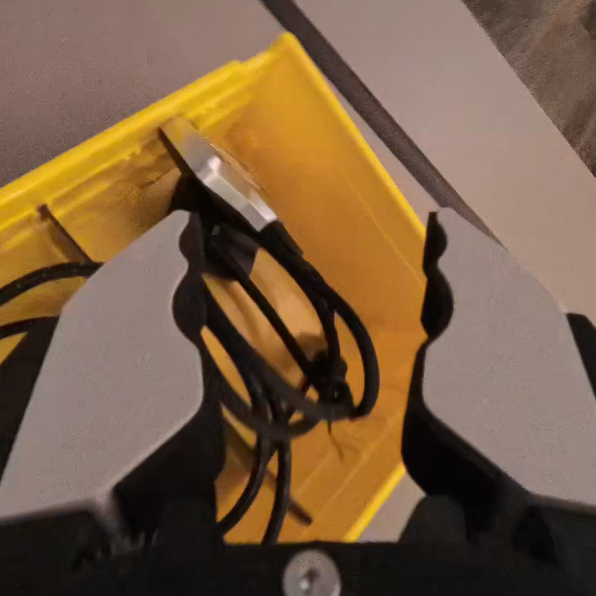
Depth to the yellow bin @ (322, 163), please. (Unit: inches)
11.1 in
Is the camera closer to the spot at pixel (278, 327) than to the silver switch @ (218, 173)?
No
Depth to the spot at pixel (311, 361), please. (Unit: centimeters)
32.0 cm
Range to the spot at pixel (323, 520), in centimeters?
24.9 cm
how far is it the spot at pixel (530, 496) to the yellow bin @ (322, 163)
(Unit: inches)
9.6 in
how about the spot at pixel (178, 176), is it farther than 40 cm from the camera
No
